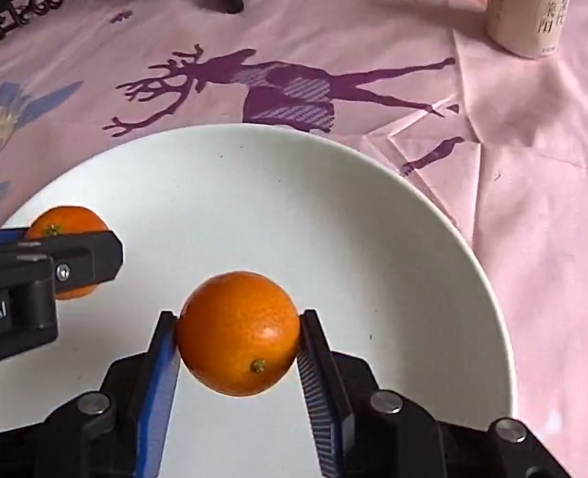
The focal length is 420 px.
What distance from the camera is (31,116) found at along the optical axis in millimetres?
288

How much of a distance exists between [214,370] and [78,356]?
4.58 inches

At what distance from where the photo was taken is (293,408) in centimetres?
16.1

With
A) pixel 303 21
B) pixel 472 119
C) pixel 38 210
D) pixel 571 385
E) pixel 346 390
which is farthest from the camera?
pixel 303 21

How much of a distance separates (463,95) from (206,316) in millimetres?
224

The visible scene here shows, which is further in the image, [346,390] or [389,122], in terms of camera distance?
[389,122]

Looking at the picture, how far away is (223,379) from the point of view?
100 millimetres

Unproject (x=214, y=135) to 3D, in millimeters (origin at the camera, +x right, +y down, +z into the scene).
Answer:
(-40, -52, 206)

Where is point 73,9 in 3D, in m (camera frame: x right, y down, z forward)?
(-0.257, -0.274, 0.399)

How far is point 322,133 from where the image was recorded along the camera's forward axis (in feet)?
0.777

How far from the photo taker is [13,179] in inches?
9.97

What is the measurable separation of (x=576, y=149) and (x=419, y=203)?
0.129 metres

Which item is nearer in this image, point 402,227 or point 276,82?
point 402,227

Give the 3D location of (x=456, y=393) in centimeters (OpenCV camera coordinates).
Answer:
(6.2, 5.8, 14.4)

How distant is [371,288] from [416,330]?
0.028m

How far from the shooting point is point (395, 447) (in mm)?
65

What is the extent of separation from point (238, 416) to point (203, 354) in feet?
0.249

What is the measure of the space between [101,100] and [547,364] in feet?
1.077

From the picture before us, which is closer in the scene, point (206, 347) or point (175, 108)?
point (206, 347)

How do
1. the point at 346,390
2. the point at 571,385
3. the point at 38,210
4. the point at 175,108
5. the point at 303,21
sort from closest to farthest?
the point at 346,390
the point at 571,385
the point at 38,210
the point at 175,108
the point at 303,21

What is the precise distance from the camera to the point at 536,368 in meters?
0.159

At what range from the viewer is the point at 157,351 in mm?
91

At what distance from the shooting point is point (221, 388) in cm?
10.3
